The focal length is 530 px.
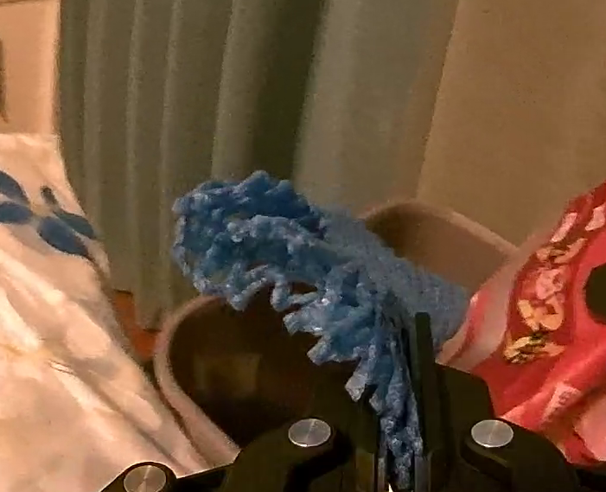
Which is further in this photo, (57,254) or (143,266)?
(143,266)

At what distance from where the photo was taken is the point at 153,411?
9.33 inches

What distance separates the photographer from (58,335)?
0.24 meters

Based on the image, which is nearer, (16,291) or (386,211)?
(16,291)

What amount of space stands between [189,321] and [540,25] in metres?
0.32

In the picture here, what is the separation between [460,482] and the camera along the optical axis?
75mm

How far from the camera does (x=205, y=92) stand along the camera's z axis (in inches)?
26.95

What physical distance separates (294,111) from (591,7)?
1.403 feet

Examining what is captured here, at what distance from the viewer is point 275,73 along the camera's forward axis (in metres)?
0.62

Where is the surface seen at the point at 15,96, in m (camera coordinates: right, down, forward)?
(-0.736, -0.348, 1.146)

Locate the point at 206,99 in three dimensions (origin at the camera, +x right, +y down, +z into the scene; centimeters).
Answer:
(-13.5, -19.5, 68.9)

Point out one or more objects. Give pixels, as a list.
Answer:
- blue foam net [302,284]

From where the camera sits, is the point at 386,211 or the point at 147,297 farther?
the point at 147,297

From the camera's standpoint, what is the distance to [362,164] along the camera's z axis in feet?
1.93

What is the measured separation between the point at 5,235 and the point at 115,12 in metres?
0.69

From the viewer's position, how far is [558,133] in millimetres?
348

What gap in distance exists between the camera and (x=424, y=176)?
482 millimetres

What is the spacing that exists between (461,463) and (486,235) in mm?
282
